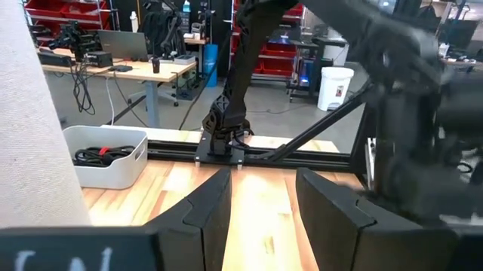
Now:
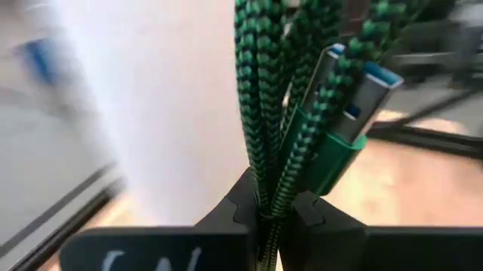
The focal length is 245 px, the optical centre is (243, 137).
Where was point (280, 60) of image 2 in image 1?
moved
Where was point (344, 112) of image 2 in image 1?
moved
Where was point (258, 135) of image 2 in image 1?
moved
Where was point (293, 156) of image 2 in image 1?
moved
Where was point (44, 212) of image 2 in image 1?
out of view
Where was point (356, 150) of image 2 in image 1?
moved
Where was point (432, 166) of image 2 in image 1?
hidden
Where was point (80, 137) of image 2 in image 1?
out of view
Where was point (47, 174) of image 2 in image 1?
out of view
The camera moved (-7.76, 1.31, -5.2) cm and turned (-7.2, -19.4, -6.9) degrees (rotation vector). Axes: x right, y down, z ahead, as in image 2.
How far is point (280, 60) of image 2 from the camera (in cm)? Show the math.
Same point in image 1: it moved, so can't triangulate
Depth ≈ 5.6 cm
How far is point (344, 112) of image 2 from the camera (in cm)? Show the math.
Same point in image 1: it moved, so can't triangulate
Depth ≈ 6.0 cm
